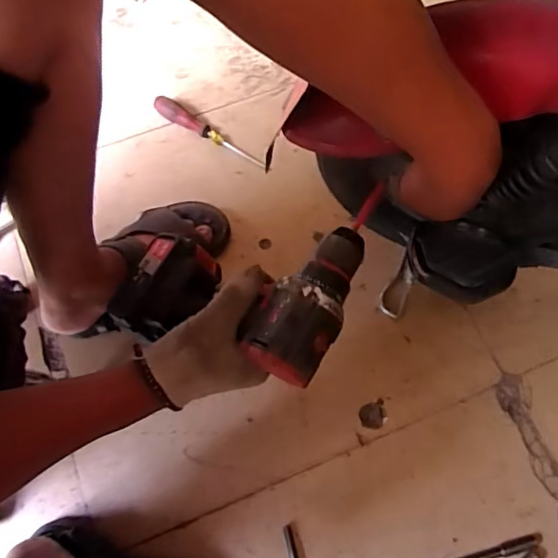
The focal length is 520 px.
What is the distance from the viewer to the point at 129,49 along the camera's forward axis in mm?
957

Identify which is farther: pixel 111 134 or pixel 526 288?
pixel 111 134

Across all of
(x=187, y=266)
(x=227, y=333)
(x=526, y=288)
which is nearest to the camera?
(x=227, y=333)

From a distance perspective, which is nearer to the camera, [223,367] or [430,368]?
[223,367]

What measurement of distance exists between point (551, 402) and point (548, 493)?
0.122 metres

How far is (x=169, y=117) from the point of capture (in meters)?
0.881

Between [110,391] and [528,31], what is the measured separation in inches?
17.71

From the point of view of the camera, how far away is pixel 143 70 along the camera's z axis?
933 mm

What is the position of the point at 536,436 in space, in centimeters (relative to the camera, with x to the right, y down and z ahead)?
(35.7, 21.8, 71.9)

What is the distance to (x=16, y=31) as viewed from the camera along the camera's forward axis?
0.379 meters

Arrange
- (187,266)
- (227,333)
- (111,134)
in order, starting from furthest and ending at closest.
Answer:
1. (111,134)
2. (187,266)
3. (227,333)

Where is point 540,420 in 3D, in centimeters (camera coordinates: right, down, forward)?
(36.7, 19.8, 72.7)

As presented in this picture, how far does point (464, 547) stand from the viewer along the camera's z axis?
66.5cm

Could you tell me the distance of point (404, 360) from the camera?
0.744 meters

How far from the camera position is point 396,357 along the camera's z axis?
2.451ft

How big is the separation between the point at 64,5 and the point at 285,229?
469 millimetres

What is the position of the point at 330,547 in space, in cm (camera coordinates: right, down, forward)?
(6.6, 34.7, 66.9)

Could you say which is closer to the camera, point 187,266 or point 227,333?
point 227,333

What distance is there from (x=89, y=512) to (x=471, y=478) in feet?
1.686

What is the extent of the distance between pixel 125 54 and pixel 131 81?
0.210ft

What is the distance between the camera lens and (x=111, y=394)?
43.9 centimetres

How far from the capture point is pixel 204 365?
43.7cm

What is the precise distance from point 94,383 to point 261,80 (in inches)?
26.44
